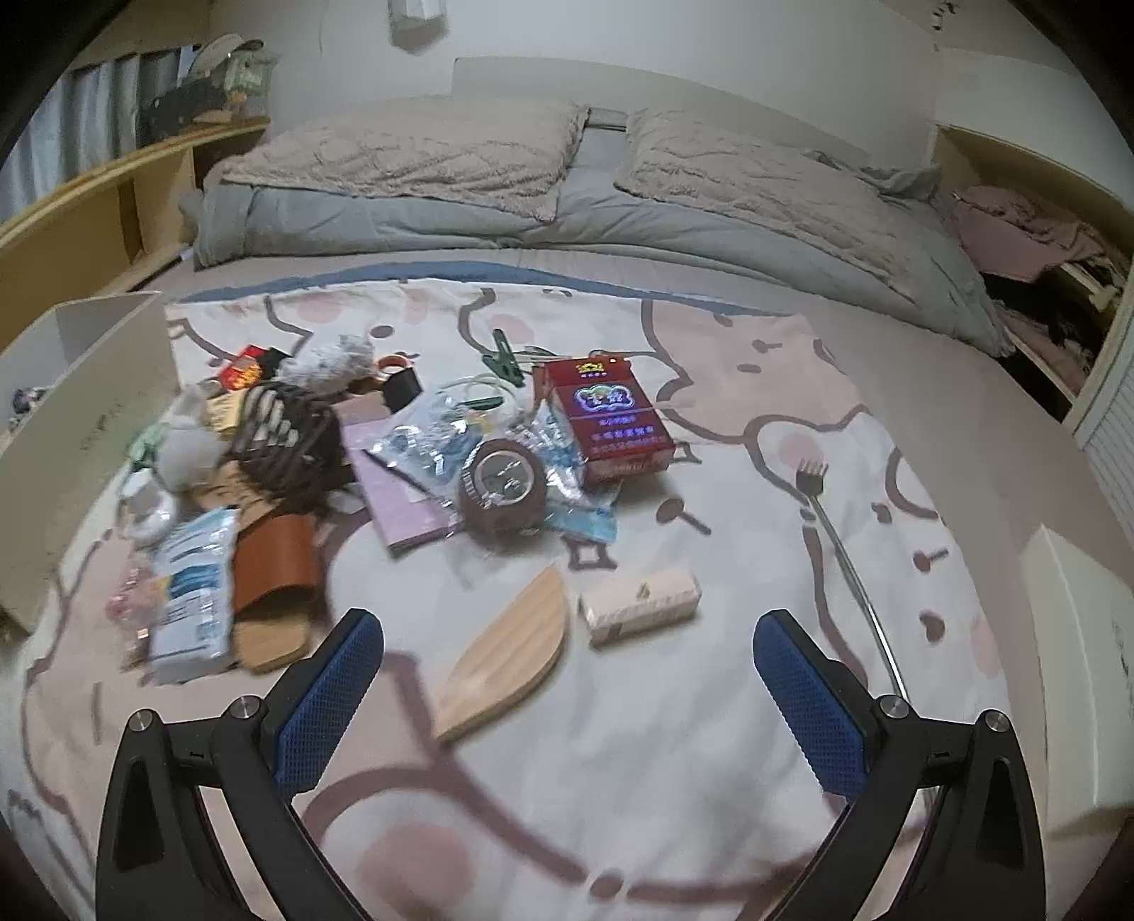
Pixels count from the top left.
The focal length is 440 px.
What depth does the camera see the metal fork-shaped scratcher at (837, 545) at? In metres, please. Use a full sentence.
The metal fork-shaped scratcher at (837, 545) sits 0.242 m from the camera.
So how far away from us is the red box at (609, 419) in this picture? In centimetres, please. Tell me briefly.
The red box at (609, 419) sits 24.8 cm from the camera.
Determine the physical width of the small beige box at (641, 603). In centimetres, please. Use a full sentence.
To grasp the small beige box at (641, 603), the gripper must open about 2.5 cm.
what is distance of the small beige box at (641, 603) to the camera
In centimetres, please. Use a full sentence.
From the viewpoint of this photo, the small beige box at (641, 603) is 19.0 cm away.
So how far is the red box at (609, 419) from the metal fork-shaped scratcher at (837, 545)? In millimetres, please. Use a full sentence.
The metal fork-shaped scratcher at (837, 545) lies at a distance from the red box at (609, 419) of about 168 mm.
